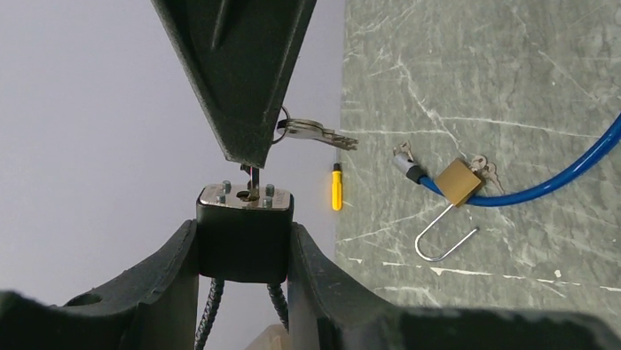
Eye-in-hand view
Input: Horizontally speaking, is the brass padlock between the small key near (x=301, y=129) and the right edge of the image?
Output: yes
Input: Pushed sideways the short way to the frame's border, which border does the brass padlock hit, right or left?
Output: right
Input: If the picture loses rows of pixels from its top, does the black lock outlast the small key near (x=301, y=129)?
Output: yes
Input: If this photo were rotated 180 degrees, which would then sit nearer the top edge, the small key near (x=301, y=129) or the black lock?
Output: the black lock
